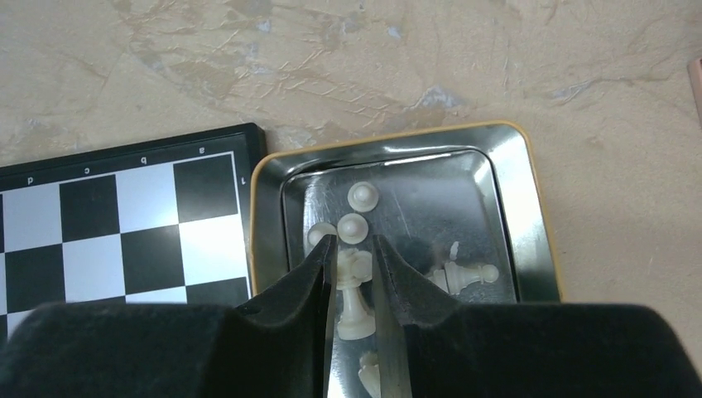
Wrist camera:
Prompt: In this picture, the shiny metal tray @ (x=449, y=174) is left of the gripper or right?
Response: right

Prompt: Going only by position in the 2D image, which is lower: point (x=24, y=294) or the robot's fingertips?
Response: point (x=24, y=294)

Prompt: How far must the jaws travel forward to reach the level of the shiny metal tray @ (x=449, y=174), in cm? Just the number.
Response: 5

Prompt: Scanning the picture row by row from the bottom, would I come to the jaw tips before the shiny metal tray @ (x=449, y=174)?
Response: yes

